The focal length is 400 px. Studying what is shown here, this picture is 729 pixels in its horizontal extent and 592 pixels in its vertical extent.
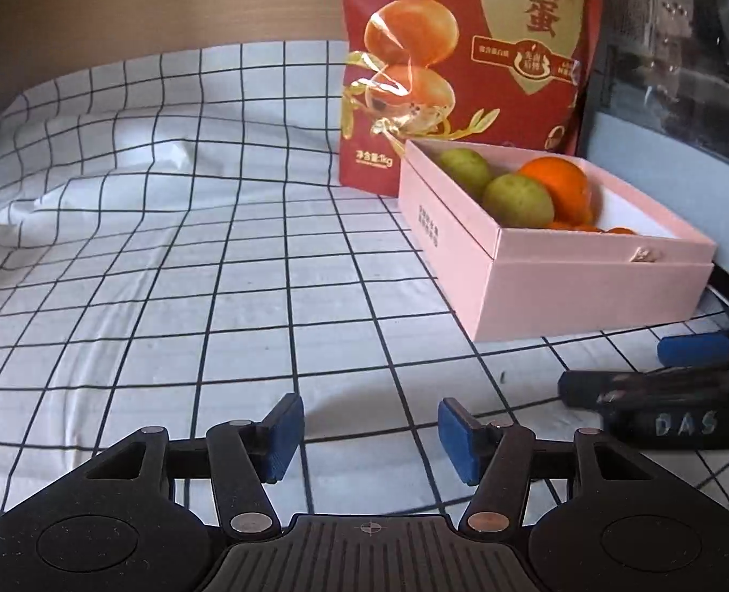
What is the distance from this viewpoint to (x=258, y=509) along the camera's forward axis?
6.4 cm

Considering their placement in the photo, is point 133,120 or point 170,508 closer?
point 170,508

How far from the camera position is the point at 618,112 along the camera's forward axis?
387mm

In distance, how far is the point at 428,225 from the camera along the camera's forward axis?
285mm

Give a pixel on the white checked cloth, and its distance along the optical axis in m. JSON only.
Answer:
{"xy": [180, 276], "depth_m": 0.259}

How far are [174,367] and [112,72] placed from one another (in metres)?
0.39

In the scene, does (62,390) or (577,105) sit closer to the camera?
(62,390)

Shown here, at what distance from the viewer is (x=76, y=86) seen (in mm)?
334

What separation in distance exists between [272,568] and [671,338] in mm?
248

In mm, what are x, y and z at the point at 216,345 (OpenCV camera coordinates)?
(-79, 26, 203)

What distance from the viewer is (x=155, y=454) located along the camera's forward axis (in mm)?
76

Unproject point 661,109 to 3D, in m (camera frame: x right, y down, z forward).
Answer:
(0.334, -0.214, 0.323)

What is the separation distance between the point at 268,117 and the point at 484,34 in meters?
0.25

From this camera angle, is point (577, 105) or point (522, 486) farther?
point (577, 105)

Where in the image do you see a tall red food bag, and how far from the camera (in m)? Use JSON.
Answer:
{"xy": [464, 51], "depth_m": 0.309}

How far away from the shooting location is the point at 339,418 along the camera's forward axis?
16.8 centimetres

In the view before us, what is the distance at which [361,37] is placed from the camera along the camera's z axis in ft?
1.08

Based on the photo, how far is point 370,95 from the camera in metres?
0.36

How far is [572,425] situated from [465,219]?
12.3 cm

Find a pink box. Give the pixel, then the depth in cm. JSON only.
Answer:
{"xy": [556, 282], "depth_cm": 19.3}
